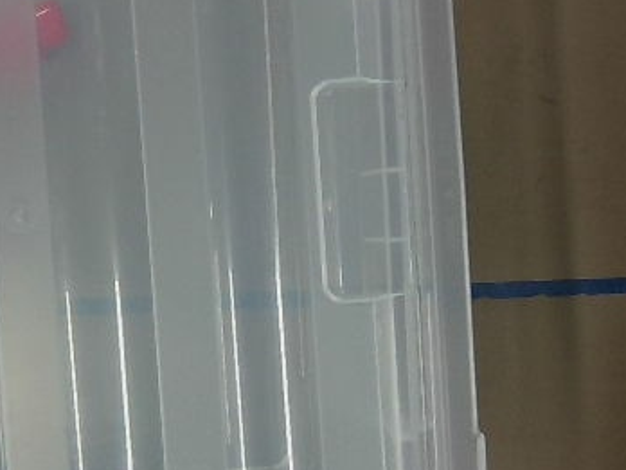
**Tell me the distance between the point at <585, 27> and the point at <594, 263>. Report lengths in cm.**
I'd say 14.3 centimeters.

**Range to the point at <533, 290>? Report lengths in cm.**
I'd say 52.1 centimeters.

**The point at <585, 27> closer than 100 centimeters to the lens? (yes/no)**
yes

